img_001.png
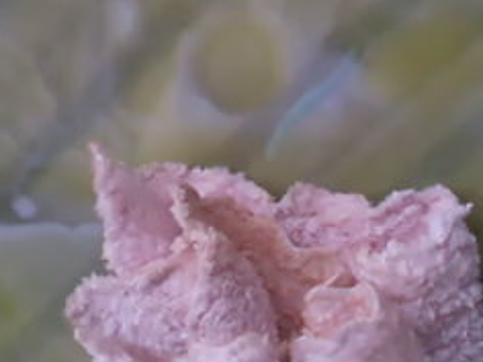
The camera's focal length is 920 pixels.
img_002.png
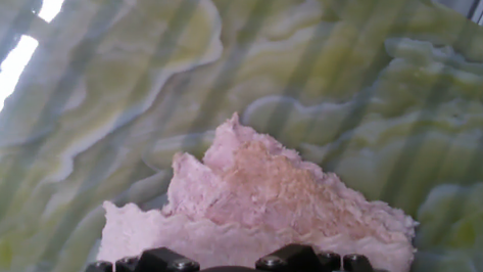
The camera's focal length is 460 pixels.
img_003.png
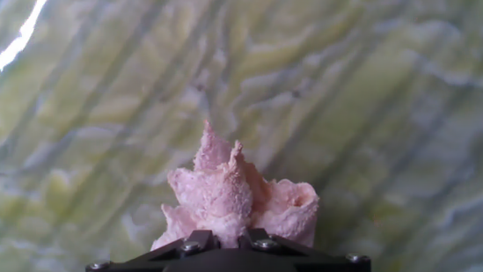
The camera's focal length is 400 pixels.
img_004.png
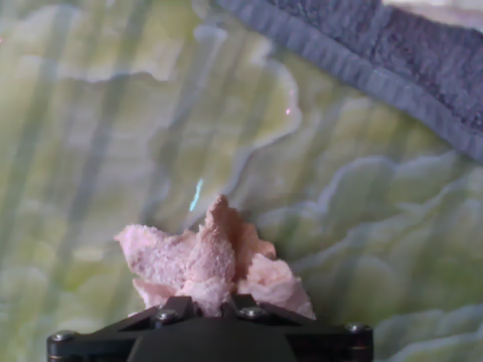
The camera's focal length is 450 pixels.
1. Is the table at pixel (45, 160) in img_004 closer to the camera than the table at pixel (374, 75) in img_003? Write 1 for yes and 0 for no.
1
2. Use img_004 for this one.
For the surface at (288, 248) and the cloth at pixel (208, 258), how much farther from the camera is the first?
0.077 m
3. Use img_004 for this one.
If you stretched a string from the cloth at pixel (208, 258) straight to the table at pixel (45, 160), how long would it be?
0.131 m
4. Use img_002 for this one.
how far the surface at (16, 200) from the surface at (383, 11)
0.244 m
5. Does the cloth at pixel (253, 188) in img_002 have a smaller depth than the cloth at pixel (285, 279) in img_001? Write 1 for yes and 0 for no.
0
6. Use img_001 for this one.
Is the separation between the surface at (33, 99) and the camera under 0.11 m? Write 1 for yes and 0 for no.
0
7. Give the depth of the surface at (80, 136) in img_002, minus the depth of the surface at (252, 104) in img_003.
-0.065 m
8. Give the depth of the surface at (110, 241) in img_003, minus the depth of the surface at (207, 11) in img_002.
0.085 m
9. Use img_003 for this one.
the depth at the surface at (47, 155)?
0.356 m
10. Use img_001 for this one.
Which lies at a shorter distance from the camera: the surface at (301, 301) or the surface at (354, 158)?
The surface at (301, 301)
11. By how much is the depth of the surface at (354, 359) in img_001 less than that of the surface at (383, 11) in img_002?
0.093 m
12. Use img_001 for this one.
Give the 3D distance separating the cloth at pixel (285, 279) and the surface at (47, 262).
0.094 m
